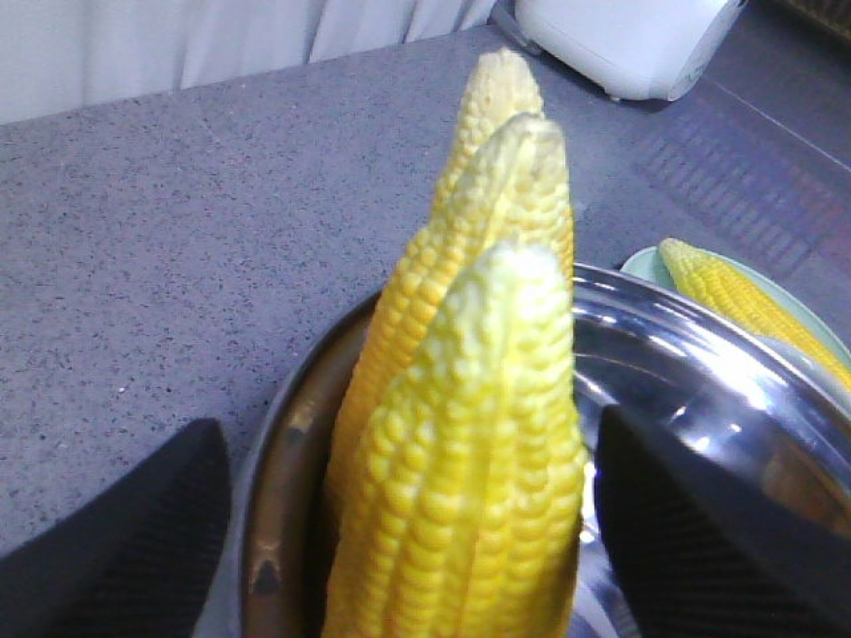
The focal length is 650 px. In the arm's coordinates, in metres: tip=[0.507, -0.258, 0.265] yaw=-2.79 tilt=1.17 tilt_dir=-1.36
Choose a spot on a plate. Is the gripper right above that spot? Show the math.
Plate: at (645, 265)
Where the gripper would land: (409, 462)
Gap right in the image ≈ 0.248 m
Gap up in the image ≈ 0.298 m
Image right, in the arm's axes = (cos(yaw), sin(yaw)) = (cos(-2.79), sin(-2.79)) = (-0.939, -0.344)
Image up, in the arm's axes = (-sin(yaw), cos(yaw)) = (0.344, -0.939)
Move = gap right · image right + gap up · image up = 0.248 · (-0.939, -0.344) + 0.298 · (0.344, -0.939) = (-0.130, -0.365) m
New position = tip + move = (0.507, -0.258) + (-0.130, -0.365) = (0.377, -0.623) m
Length of the move = √((-0.130)² + (-0.365)²) = 0.387 m
Lined up (within 0.02 m)? 0.387 ≥ 0.02, so no
